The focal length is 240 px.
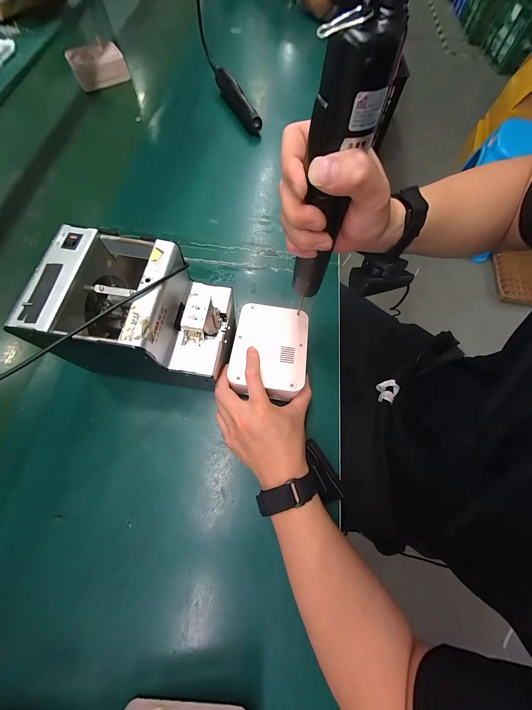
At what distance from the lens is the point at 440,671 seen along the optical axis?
17.8 cm

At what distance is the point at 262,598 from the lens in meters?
0.275

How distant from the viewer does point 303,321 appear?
1.139ft

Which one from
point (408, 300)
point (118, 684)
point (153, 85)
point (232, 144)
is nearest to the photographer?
point (118, 684)

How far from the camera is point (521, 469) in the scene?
0.174 metres

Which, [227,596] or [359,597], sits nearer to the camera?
[359,597]

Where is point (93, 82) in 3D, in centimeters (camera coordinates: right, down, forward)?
(-43.6, -68.9, 61.4)

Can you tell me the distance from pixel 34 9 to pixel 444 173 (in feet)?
7.876

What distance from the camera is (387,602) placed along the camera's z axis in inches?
9.30

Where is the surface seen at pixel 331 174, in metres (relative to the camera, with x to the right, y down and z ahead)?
(0.041, -0.113, 0.153)

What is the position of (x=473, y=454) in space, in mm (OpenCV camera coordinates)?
(199, 96, 232)

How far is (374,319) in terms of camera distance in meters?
0.537

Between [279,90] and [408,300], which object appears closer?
[279,90]

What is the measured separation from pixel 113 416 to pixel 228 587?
250 millimetres

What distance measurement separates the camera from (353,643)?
0.676 feet

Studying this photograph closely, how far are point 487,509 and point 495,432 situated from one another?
0.065m

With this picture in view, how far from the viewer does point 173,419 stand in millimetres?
337

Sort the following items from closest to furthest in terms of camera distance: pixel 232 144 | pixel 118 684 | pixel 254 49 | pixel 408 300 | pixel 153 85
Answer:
pixel 118 684, pixel 232 144, pixel 153 85, pixel 254 49, pixel 408 300

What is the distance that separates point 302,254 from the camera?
225 mm

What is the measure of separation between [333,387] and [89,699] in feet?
1.369

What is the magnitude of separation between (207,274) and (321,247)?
0.264 meters

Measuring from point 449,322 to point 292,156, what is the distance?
1.519 m

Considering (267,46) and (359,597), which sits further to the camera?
(267,46)
